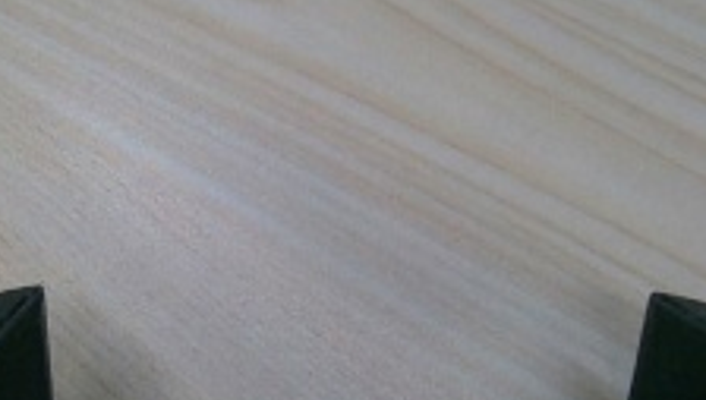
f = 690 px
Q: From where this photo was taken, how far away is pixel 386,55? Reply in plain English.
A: The depth is 14.4 cm.
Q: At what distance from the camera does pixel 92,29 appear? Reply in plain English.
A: Approximately 14.1 cm.
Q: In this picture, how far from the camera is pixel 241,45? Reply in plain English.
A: That's 14.2 cm.
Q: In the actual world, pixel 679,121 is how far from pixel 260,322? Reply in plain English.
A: They're about 9.0 cm apart.
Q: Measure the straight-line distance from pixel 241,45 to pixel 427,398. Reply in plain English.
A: Estimated: 8.0 cm.
